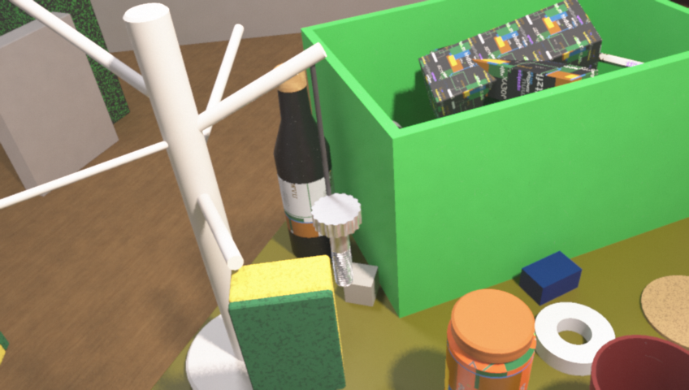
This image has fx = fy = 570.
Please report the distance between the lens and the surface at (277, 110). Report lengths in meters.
About 2.845 metres.

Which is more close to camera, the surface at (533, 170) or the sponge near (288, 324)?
The sponge near (288, 324) is in front.

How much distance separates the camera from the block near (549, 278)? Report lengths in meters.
That's 0.582 metres.

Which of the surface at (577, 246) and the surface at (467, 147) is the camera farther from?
The surface at (577, 246).

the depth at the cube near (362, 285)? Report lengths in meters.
Its depth is about 0.591 metres.

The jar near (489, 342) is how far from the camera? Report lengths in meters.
Maybe 0.398 metres.

